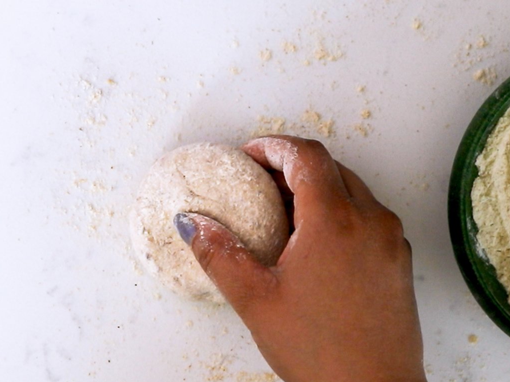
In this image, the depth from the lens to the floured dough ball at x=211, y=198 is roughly 43 centimeters.
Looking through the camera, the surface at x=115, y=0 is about 49 centimeters away.
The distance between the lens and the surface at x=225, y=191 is 43 centimeters.
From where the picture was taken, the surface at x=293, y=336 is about 39 centimeters away.
